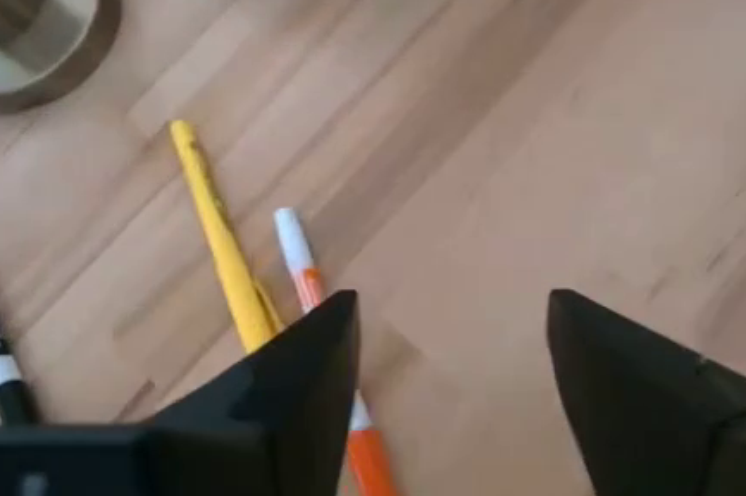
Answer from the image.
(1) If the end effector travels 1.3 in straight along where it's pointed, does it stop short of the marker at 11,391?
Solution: yes
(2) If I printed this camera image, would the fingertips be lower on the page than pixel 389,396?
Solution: No.
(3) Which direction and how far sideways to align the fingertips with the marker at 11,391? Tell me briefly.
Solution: Probably 6.5 in left.
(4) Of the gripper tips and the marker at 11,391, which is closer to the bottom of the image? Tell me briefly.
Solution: The marker at 11,391 is closer to the bottom edge than the gripper tips.
